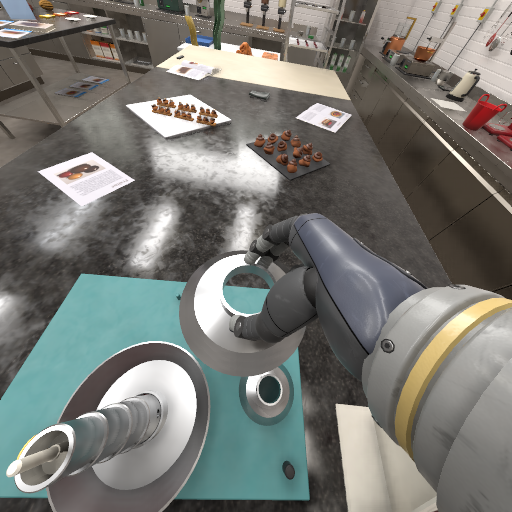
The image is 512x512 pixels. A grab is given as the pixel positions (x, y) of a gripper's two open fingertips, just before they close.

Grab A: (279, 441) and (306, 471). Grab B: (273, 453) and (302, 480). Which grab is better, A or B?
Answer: B

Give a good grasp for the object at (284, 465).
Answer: [[279, 479], [294, 457]]

